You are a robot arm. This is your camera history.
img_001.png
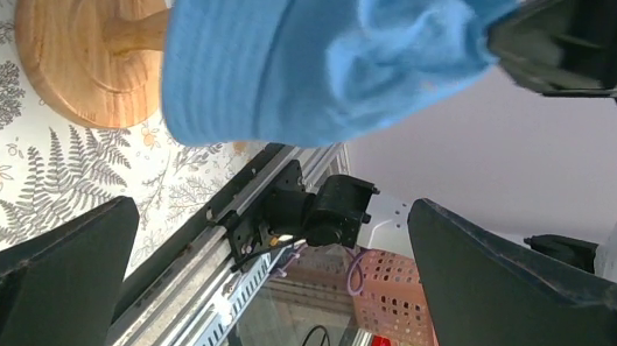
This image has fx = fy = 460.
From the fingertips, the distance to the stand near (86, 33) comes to 11.1 inches.
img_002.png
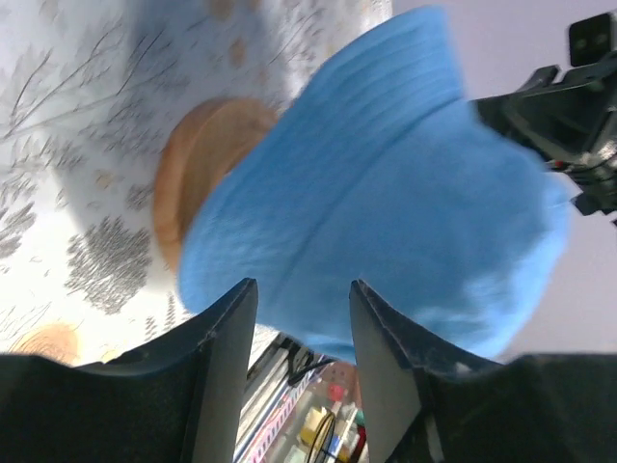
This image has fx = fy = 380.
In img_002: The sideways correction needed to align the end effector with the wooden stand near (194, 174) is 2.8 inches left.
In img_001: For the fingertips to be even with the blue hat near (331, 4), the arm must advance 4.5 inches.
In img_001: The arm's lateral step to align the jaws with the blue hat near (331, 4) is 1.1 inches right.
